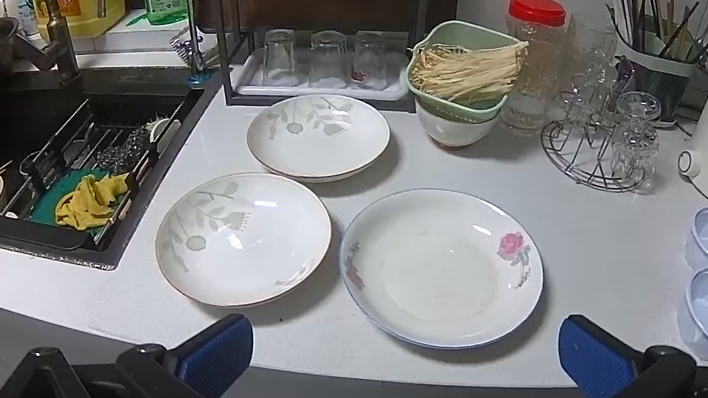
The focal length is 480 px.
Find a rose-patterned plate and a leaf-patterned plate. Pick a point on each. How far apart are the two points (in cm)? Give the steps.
Rose-patterned plate: pixel (445, 271), depth ≈ 49.3 cm
Leaf-patterned plate: pixel (245, 237), depth ≈ 50.1 cm
Offset across the image ≈ 21.7 cm
Depth offset = 50.1 - 49.3 = 0.8 cm
Distance = sqrt(offset across the image^2 + depth offset^2) = sqrt(21.7^2 + 0.8^2) = 21.7 cm
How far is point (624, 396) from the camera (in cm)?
7.6
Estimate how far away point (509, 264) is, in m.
0.497
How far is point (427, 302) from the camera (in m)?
0.463
